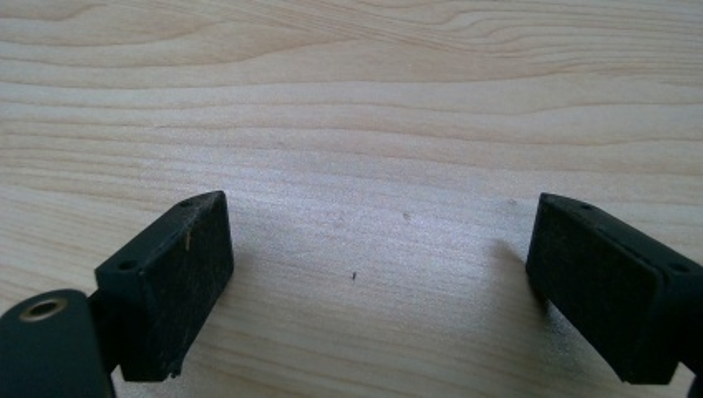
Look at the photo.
dist the surface at (488,136) to the surface at (445,35) (inches): 2
dist the surface at (408,247) to the surface at (629,228) (inches): 2
the surface at (408,247) camera range (inches): 4
measured depth of the surface at (629,228) (inches): 3
range to the surface at (556,92) (inches): 5
measured depth of the surface at (284,63) (inches): 5
distance camera to the surface at (445,35) (inches): 6
depth to the surface at (493,148) (inches): 5
